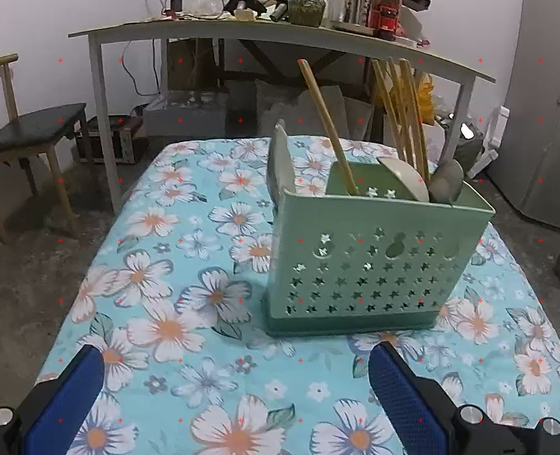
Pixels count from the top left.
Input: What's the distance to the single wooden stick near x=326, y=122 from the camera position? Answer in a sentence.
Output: It's roughly 25.4 centimeters from the lens.
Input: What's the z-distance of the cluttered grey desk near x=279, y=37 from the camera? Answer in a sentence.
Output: It's roughly 76.3 centimeters from the lens.
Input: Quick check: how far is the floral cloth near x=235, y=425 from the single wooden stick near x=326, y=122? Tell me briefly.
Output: Close to 24.2 centimeters.
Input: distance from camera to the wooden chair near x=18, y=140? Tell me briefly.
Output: 81.3 centimeters, roughly.
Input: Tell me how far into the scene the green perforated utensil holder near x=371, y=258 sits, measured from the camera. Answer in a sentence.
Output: It's roughly 25.2 centimeters from the lens.
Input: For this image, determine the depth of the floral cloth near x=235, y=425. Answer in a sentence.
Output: Its depth is about 21.2 centimeters.
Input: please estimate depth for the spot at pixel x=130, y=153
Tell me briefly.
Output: Somewhere near 151.9 centimeters.
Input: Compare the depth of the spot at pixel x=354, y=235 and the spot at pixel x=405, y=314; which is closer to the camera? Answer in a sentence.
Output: The spot at pixel x=354, y=235 is nearer the lens.
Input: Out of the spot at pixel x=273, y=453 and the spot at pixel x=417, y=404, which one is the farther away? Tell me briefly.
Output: Looks like the spot at pixel x=273, y=453.
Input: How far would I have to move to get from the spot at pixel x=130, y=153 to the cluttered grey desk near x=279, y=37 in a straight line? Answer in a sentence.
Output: I'd say 107.1 centimeters.
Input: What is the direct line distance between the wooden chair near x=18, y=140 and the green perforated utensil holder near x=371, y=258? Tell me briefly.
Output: Roughly 111.8 centimeters in a straight line.
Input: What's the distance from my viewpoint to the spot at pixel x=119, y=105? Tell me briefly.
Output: Approximately 174.8 centimeters.
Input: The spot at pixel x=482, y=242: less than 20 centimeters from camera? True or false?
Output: false
